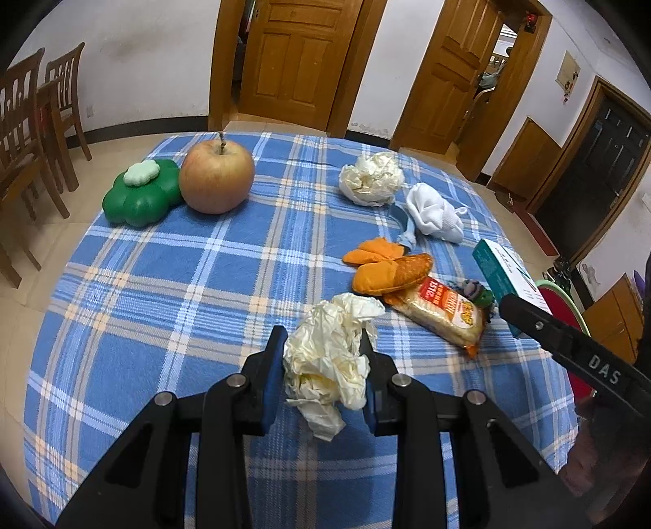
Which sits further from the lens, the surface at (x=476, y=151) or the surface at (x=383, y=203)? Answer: The surface at (x=476, y=151)
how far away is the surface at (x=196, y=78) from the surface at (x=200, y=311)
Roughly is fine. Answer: About 1.76 m
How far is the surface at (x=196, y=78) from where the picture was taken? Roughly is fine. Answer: About 1.12 m
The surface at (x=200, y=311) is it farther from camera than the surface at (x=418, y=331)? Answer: No
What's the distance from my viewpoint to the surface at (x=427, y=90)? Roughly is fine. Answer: About 1.52 m
